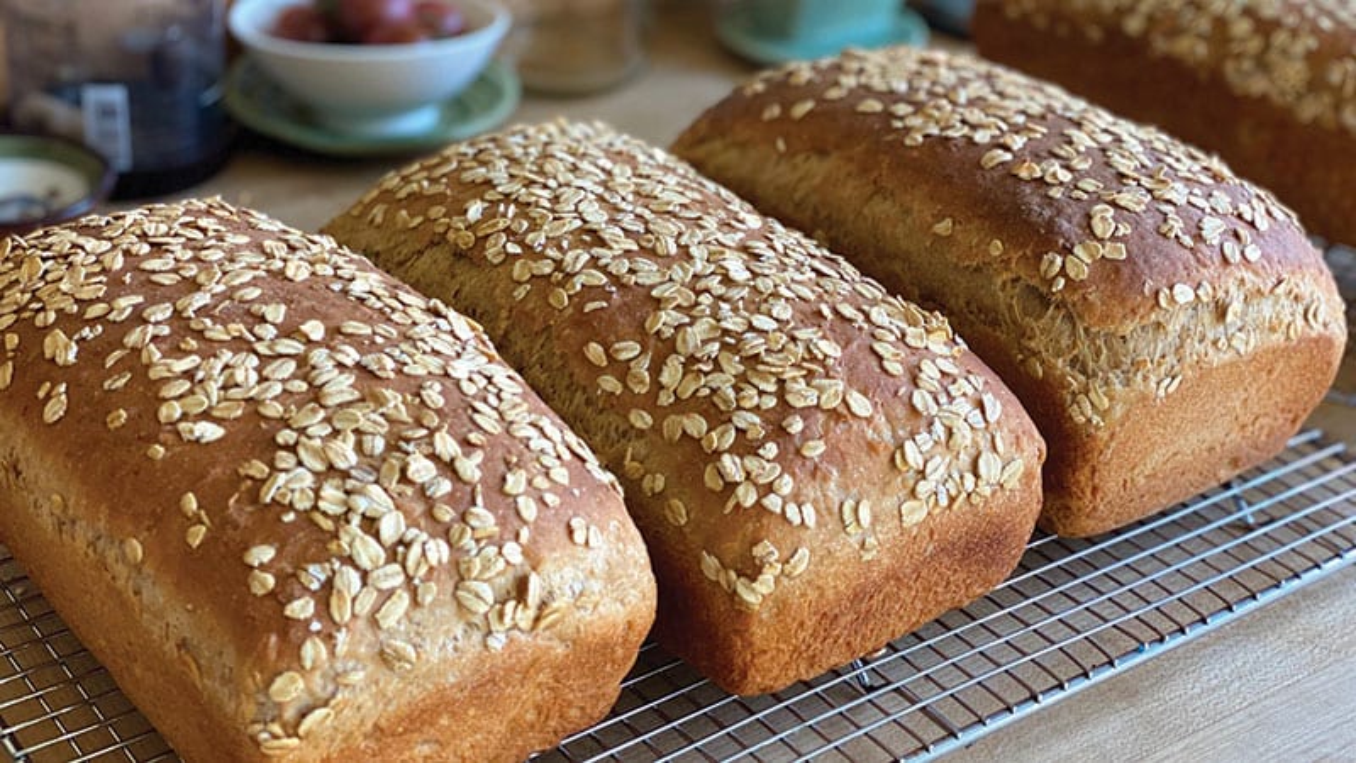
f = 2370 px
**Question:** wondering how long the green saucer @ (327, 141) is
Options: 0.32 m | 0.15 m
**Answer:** 0.15 m

